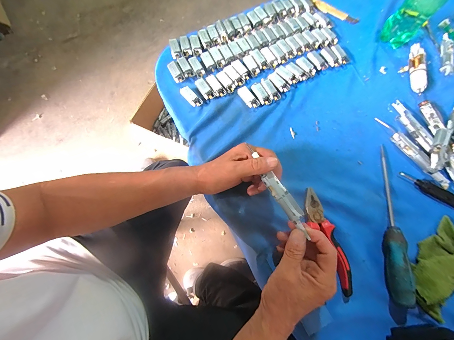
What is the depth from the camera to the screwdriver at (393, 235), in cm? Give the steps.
Opposite edges: (380, 147), (409, 308)
True span parallel to the image plane: about 25.4 cm
Span in pixels = sqrt((409 - 380)^2 + (308 - 147)^2) = 164 px
Focal length: about 220 px
Depth = focal length * true span / span in pixels = 220 * 25.4 / 164 = 34.1 cm
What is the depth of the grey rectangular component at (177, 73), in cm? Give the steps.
Opposite edges: (170, 62), (181, 82)
True span parallel to the image plane: about 4.3 cm
Span in pixels = sqrt((181 - 170)^2 + (82 - 62)^2) = 23 px
Depth = focal length * true span / span in pixels = 220 * 4.3 / 23 = 41.1 cm
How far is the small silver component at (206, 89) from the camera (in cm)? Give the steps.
Opposite edges: (197, 79), (211, 99)
True span parallel to the image plane: about 4.5 cm
Span in pixels = sqrt((211 - 197)^2 + (99 - 79)^2) = 24 px
Depth = focal length * true span / span in pixels = 220 * 4.5 / 24 = 41.2 cm
